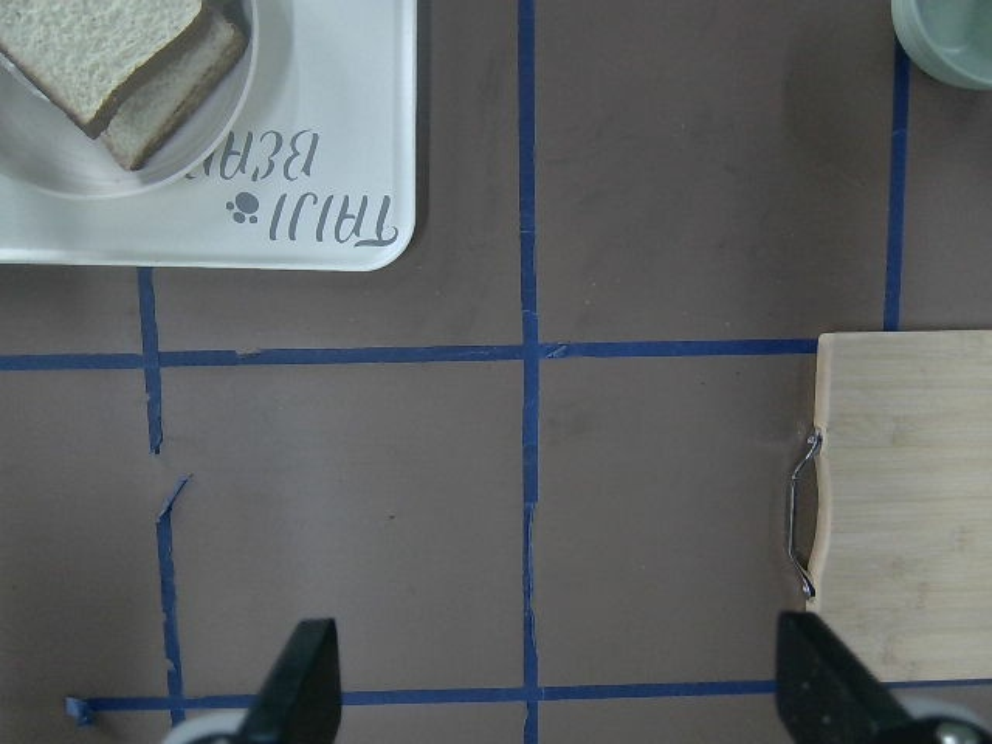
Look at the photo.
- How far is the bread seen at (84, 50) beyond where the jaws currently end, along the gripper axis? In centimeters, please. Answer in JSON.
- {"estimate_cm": 23.9}
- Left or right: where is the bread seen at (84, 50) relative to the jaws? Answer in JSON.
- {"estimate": "left"}
